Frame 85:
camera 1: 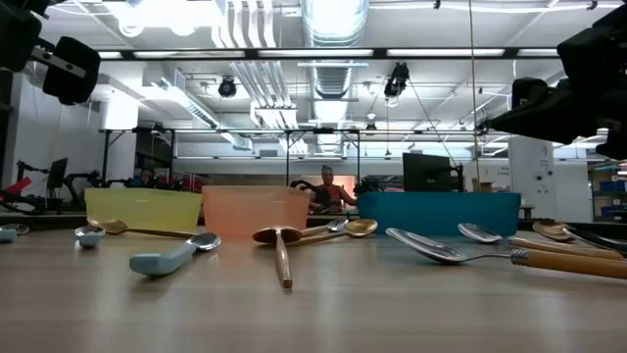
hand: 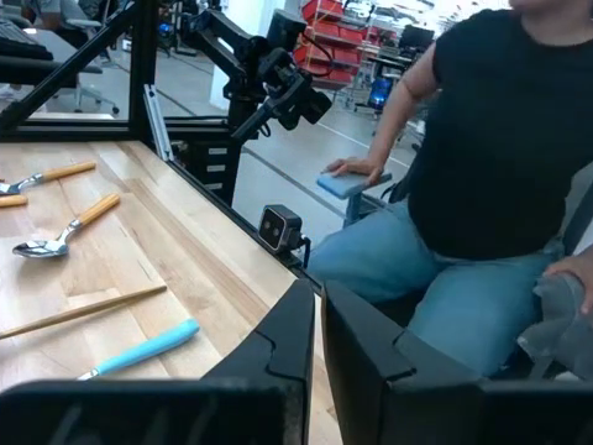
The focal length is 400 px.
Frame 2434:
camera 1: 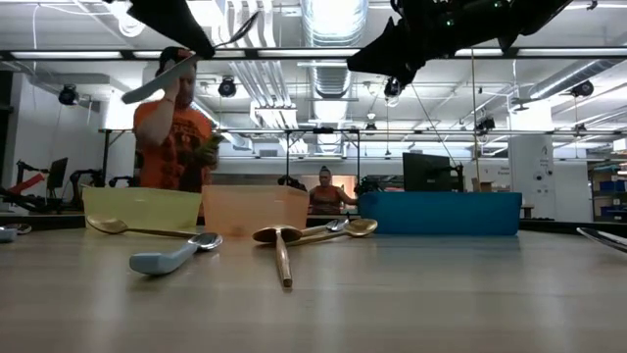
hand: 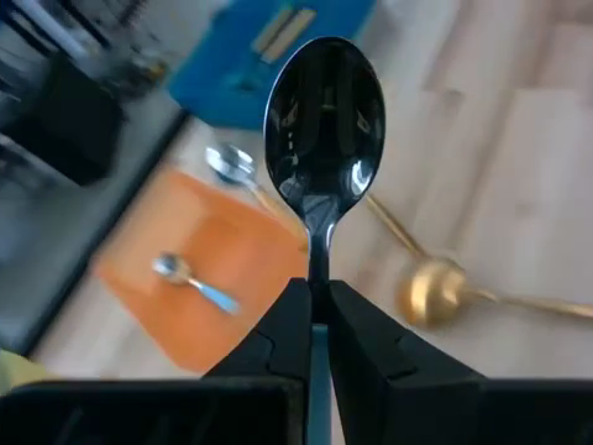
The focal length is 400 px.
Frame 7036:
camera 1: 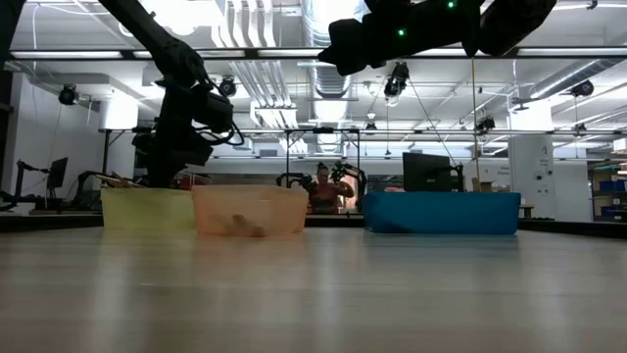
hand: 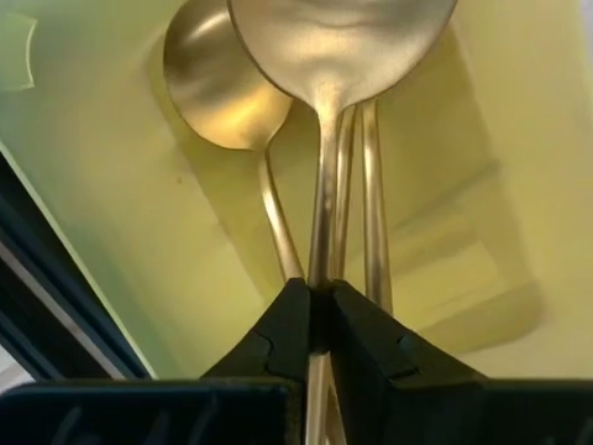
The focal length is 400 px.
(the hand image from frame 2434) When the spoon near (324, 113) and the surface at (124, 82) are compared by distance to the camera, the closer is the spoon near (324, 113).
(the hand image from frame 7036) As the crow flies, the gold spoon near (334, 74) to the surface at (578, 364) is 156 mm.
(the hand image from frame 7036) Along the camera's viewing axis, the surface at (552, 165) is 138 mm out.
